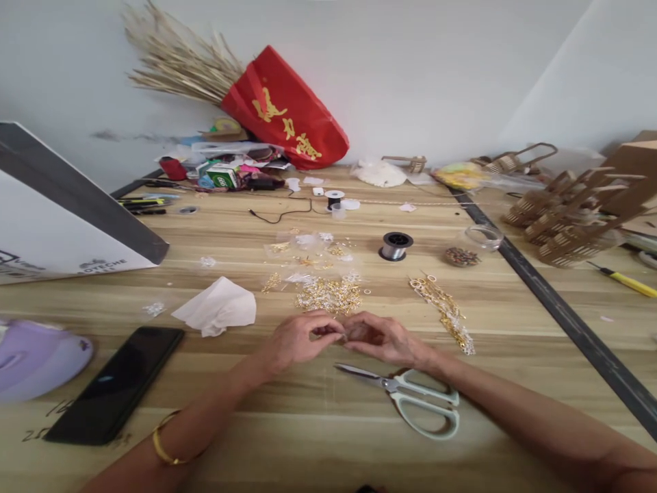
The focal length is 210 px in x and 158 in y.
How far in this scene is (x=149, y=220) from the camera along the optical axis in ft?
2.091

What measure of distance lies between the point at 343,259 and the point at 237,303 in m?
0.245

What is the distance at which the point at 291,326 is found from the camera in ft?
0.874

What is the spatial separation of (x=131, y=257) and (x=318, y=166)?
0.776 m

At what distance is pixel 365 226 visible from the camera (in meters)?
0.606

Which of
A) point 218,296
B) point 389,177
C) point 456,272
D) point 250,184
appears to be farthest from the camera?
point 389,177

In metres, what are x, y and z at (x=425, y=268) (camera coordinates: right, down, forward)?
(0.225, 0.068, 0.472)

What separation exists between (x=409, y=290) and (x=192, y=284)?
0.446m

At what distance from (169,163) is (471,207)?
1.057 m

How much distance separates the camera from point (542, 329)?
1.166 feet

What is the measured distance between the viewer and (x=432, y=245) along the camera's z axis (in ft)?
1.754

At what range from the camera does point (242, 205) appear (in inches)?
27.22

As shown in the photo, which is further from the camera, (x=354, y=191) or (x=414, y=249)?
(x=354, y=191)

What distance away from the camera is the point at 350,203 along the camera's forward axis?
0.692 m

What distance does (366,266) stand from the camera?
1.570 feet

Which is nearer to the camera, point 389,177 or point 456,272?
point 456,272

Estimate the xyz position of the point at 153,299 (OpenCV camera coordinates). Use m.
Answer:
(-0.335, 0.136, 0.427)

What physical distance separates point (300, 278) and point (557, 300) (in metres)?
0.533

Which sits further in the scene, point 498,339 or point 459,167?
point 459,167

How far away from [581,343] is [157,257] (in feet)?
2.827

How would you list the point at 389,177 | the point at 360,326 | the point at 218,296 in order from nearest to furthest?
the point at 360,326, the point at 218,296, the point at 389,177

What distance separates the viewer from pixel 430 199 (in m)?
0.733

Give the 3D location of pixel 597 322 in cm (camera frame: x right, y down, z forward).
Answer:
(51.1, 19.0, 36.8)
